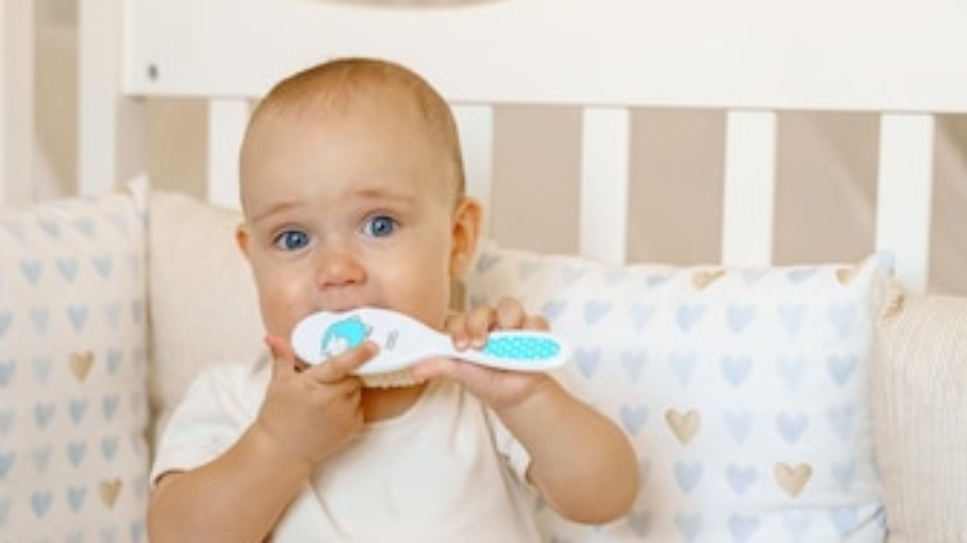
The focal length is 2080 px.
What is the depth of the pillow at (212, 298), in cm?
150.0
